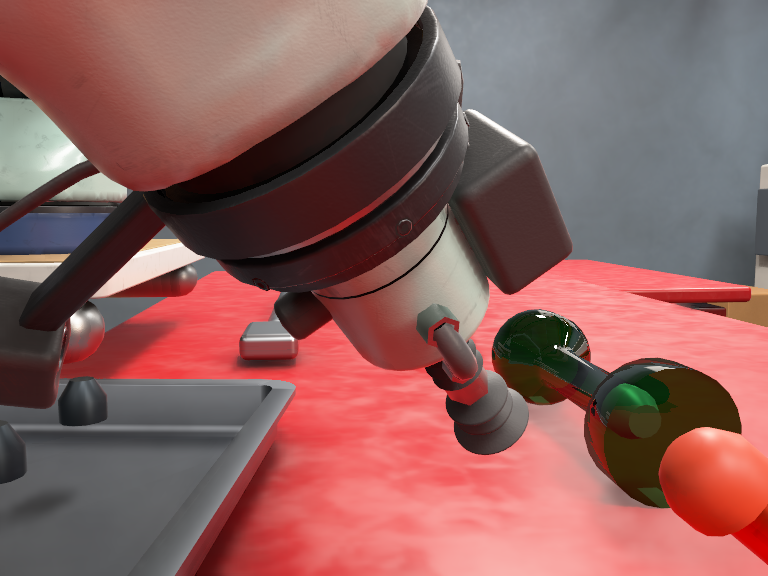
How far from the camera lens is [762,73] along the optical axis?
182.64 inches

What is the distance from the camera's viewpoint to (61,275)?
157mm

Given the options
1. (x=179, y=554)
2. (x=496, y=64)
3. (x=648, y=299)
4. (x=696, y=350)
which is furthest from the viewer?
(x=496, y=64)

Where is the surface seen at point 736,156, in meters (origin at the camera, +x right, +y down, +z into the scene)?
(2.378, -0.887, 4.682)

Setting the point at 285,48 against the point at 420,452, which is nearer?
the point at 285,48

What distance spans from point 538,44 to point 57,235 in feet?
14.333

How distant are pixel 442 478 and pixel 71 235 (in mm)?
392

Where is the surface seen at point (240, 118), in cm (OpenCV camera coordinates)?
(-2.3, -2.7, 11.1)

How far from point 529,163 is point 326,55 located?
0.062 metres

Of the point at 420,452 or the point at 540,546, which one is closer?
the point at 540,546

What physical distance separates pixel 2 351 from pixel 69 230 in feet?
1.544

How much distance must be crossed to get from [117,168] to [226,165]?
0.018 meters

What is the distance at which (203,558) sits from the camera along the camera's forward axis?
0.923 ft

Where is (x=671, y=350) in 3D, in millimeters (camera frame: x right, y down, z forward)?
(302, 66, 728)

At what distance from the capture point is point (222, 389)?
44.4 centimetres

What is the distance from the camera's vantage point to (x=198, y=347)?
0.754m

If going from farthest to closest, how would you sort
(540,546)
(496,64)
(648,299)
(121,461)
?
(496,64), (648,299), (121,461), (540,546)

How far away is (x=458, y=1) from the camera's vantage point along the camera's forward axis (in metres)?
4.395

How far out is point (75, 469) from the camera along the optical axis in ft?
1.261

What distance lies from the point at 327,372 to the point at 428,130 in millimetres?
521

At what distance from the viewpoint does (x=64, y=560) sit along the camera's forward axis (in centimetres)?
28.3

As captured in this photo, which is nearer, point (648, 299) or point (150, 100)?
point (150, 100)

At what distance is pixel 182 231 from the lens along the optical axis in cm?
13.2
